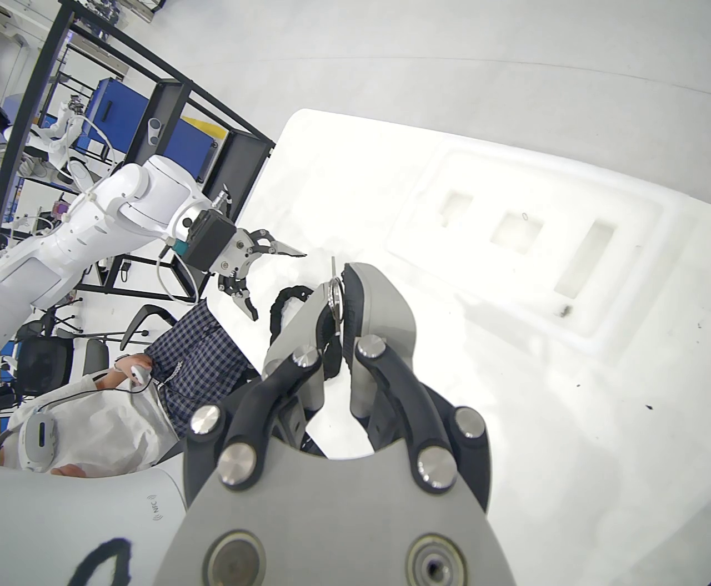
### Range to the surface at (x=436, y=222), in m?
0.408 m

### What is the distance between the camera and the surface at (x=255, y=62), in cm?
203.7 cm

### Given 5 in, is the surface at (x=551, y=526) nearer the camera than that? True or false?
False

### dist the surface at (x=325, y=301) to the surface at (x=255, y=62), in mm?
2700 mm

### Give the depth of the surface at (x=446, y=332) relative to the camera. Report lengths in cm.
40.4 cm

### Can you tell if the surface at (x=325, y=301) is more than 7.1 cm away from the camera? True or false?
True

